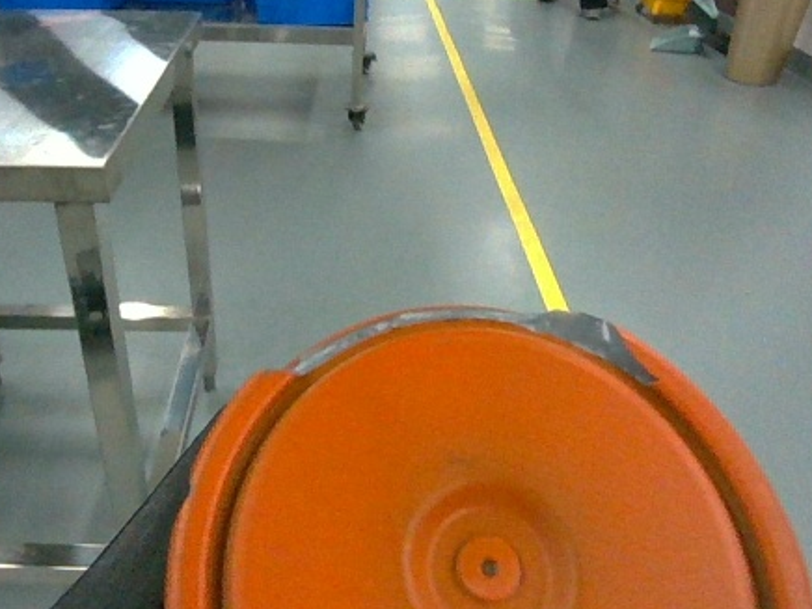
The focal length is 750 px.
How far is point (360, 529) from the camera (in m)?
0.073
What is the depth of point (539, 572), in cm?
7.0
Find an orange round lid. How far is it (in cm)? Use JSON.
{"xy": [462, 500], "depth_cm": 7.3}
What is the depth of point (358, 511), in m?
0.073
